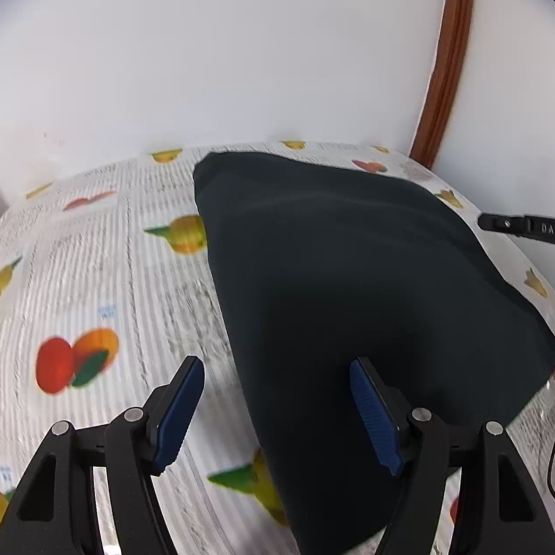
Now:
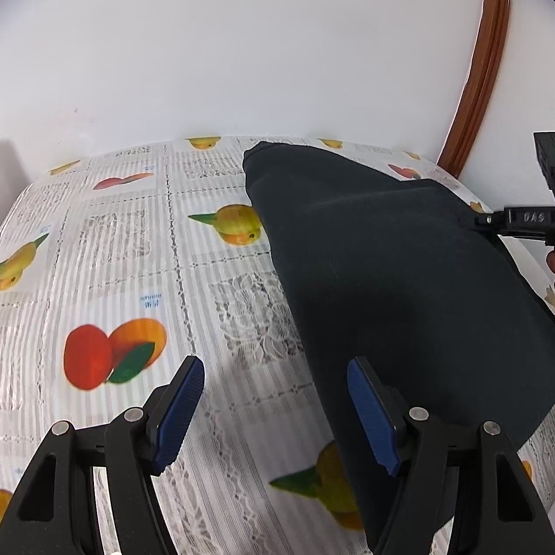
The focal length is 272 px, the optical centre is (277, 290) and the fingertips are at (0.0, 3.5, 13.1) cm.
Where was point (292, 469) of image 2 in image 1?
[229, 465]
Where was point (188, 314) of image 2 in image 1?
[137, 322]
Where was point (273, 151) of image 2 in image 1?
[222, 160]
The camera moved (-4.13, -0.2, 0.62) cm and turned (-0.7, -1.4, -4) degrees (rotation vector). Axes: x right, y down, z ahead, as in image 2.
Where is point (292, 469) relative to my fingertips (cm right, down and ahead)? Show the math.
Same point in image 1: (229, 465)
Lens distortion: too large to triangulate
Depth by eye ≈ 13.1 cm
Right of the camera ≈ 0.9 cm
Down from the camera ≈ 10.2 cm
From the fingertips = (right, down, depth) - fingertips = (0.9, 10.2, 13.1) - (0.0, 3.5, 13.1) = (0.9, 6.7, 0.0) cm
Would the fingertips close on that exact spot? no
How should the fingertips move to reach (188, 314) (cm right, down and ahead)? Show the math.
Same point in image 1: (137, 322)
Lens distortion: too large to triangulate
Depth by eye ≈ 18.9 cm
Right of the camera ≈ -6.4 cm
Down from the camera ≈ 1.7 cm
From the fingertips = (right, down, depth) - fingertips = (-6.4, 1.7, 18.9) - (0.0, 3.5, 13.1) = (-6.4, -1.8, 5.8) cm
Would the fingertips close on that exact spot? no
